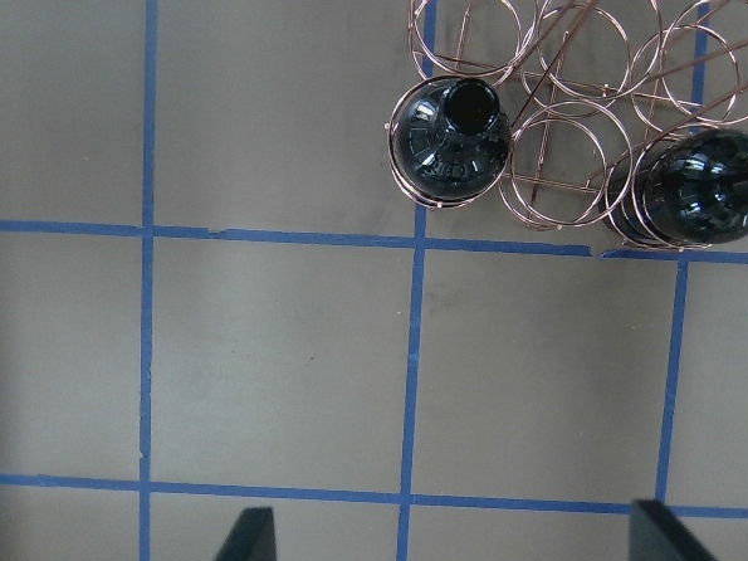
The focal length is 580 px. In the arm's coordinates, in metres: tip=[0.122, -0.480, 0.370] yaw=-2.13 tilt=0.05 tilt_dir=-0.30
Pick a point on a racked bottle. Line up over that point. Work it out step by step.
Racked bottle: at (444, 157)
Where the gripper would land: (425, 348)
Gap right in the image ≈ 0.010 m
Gap up in the image ≈ 0.135 m
Image right, in the arm's axes = (cos(yaw), sin(yaw)) = (cos(-2.13), sin(-2.13)) = (-0.531, -0.848)
Image up, in the arm's axes = (-sin(yaw), cos(yaw)) = (0.848, -0.531)
Move = gap right × image right + gap up × image up = 0.010 × (-0.531, -0.848) + 0.135 × (0.848, -0.531) = (0.109, -0.080) m
Goal = tip + move = (0.122, -0.480) + (0.109, -0.080) = (0.231, -0.560) m
Length of the move = √(0.109² + (-0.080)²) = 0.135 m
Lined up before the move (within 0.02 m)? 0.135 ≥ 0.02, so no
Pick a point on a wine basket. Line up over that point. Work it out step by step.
Wine basket: at (585, 118)
Where the gripper would land: (425, 348)
Gap right in the image ≈ 0.142 m
Gap up in the image ≈ 0.201 m
Image right, in the arm's axes = (cos(yaw), sin(yaw)) = (cos(-2.13), sin(-2.13)) = (-0.531, -0.848)
Image up, in the arm's axes = (-sin(yaw), cos(yaw)) = (0.848, -0.531)
Move = gap right × image right + gap up × image up = 0.142 × (-0.531, -0.848) + 0.201 × (0.848, -0.531) = (0.095, -0.227) m
Goal = tip + move = (0.122, -0.480) + (0.095, -0.227) = (0.217, -0.707) m
Length of the move = √(0.095² + (-0.227)²) = 0.246 m
Lined up before the move (within 0.02 m)? 0.246 ≥ 0.02, so no
